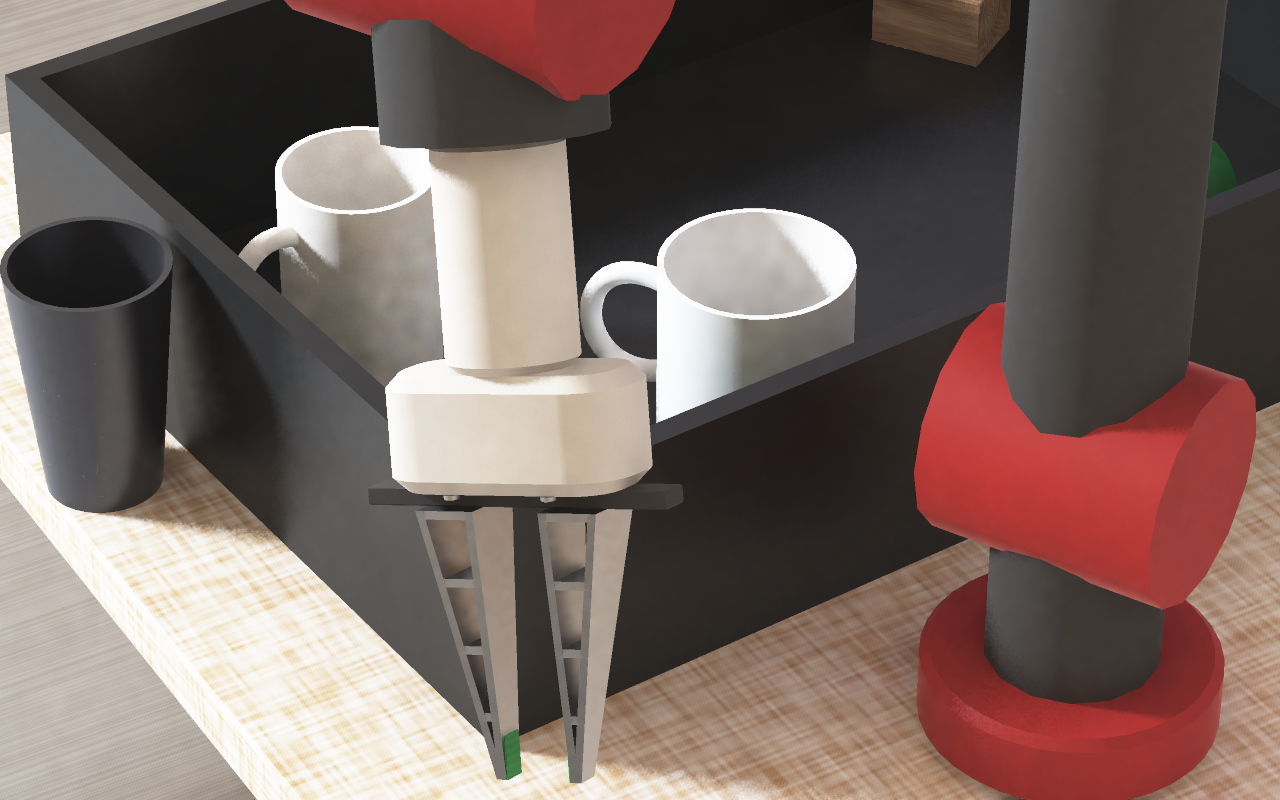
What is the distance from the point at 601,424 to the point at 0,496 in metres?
1.427

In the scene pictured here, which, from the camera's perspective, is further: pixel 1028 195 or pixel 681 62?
pixel 681 62

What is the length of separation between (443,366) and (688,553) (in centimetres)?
43.1

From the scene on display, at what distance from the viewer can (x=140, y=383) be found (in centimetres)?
190.6

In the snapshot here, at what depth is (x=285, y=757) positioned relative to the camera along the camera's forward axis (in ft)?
5.935

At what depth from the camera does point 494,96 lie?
134.8cm

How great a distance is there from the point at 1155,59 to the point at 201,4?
1116 millimetres

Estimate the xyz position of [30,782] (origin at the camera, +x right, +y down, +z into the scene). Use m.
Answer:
(-0.395, 0.248, 2.878)

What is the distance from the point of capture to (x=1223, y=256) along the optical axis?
1936mm

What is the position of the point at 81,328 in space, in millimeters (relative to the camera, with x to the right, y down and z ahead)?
(-235, -30, 1874)

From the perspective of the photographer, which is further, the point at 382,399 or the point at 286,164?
the point at 286,164

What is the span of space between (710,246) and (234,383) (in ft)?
0.738

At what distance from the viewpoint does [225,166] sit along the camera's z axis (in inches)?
82.64

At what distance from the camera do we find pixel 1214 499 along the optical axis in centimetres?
174.6

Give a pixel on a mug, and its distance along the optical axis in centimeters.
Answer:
[734,282], 199.5 centimeters

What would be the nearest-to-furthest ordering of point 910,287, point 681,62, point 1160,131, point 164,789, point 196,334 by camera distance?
point 1160,131 < point 196,334 < point 910,287 < point 681,62 < point 164,789

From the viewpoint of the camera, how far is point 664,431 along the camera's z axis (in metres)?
1.788

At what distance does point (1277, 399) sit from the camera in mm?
2009
